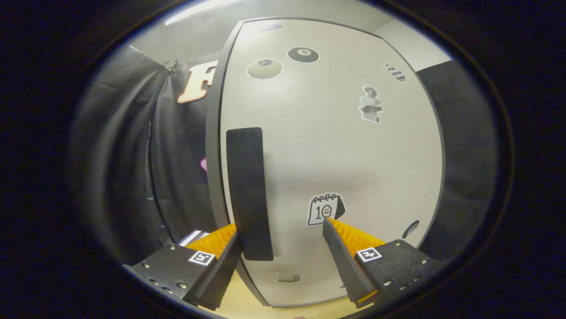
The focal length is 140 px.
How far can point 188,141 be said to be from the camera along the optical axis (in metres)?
0.571

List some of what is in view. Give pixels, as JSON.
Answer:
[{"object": "cabinet door", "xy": [336, 150]}, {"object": "black handle", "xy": [248, 192]}]

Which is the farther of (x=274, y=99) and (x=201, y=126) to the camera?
(x=201, y=126)

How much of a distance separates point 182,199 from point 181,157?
0.807ft

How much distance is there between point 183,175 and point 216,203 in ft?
2.075

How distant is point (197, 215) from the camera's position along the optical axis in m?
0.607

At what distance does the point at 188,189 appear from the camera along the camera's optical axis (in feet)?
1.948

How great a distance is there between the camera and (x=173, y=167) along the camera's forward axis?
0.575 meters

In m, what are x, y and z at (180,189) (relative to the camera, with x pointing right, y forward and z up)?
(-0.546, 0.587, -0.144)

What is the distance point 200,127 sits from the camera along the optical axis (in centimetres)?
56.6

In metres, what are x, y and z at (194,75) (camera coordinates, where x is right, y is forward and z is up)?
(-0.501, 0.514, 0.560)

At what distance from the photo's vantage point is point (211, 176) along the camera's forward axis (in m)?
0.133

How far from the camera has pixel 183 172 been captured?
0.585 m

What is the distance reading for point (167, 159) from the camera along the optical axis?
56.5 centimetres

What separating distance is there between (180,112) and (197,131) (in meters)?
0.184

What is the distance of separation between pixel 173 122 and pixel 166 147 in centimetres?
14.9
